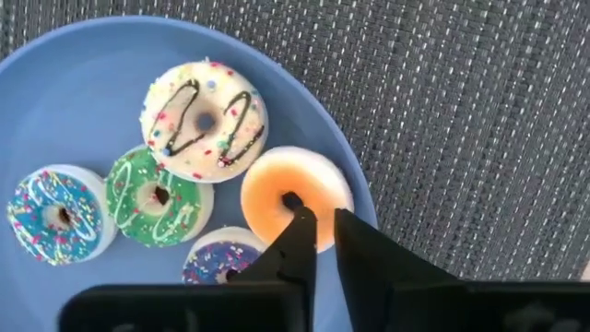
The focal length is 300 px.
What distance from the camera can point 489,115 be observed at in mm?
136

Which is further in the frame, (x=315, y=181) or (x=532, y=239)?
(x=532, y=239)

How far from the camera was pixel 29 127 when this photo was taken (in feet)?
0.447

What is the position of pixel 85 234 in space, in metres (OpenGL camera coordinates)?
(-0.096, -0.030, -0.135)

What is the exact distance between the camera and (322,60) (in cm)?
13.7

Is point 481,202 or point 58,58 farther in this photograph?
point 481,202

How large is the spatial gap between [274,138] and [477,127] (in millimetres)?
93

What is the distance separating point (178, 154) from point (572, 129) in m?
0.171

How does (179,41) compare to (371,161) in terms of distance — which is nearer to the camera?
(179,41)

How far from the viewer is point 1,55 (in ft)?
0.489

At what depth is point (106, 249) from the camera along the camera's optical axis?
144mm

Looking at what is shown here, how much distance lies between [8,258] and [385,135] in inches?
7.59

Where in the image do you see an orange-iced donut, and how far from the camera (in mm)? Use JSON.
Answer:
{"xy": [276, 188], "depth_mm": 116}

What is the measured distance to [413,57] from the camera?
134mm

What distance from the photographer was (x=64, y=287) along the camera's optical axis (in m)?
0.148

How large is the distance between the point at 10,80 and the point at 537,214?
0.239 meters

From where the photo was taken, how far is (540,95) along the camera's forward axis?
0.133m

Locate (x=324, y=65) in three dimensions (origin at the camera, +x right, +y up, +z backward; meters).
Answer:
(0.013, 0.048, -0.138)

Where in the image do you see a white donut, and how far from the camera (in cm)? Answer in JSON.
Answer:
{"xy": [205, 120], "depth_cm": 11.5}
